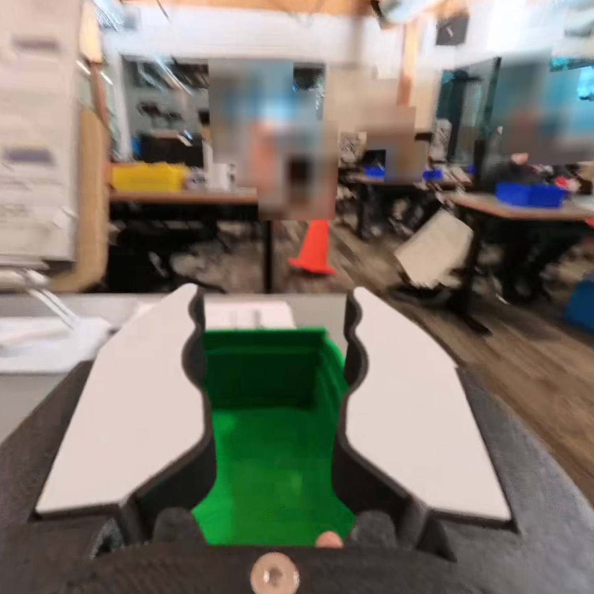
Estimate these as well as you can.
1. Quick one: depth of pixel 317,277? Report lengths in cm. A rough figure will do.
around 322 cm
2. Distance of pixel 143,198 from the lens? Report lengths in cm. A rough figure will do.
around 170 cm
3. Find the distance between pixel 152,246 and pixel 317,277. Report lengths in cm. A rough figure will do.
around 142 cm
4. Estimate depth: pixel 328,363. Report lengths in cm. A rough figure will do.
around 42 cm
5. Calculate the distance from pixel 143,198 to pixel 328,363. Report lengths in cm. A rough figure will do.
around 155 cm
6. Estimate the camera's range to pixel 152,246. Report lengths in cm. A rough figure will do.
around 225 cm
7. Range to pixel 136,300? Report lengths in cm. A rough figure will do.
around 75 cm
